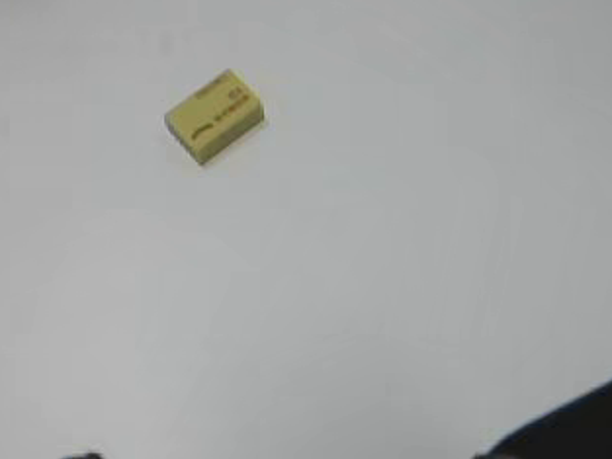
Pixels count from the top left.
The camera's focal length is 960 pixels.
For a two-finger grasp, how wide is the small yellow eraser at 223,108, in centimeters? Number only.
2.3
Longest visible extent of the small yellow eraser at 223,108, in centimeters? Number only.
3.2
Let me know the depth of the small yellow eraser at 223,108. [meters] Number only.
0.358
